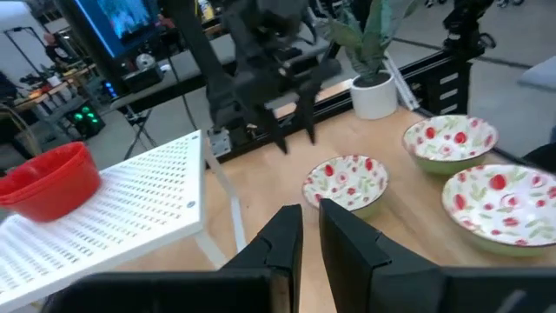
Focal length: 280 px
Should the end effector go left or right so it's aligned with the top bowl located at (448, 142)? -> right
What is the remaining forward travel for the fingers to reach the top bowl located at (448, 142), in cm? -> 33.7
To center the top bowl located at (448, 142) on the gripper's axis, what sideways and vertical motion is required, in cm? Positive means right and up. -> (26.0, -7.2)
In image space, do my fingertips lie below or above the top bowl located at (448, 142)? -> below
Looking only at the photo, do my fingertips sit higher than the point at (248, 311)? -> yes
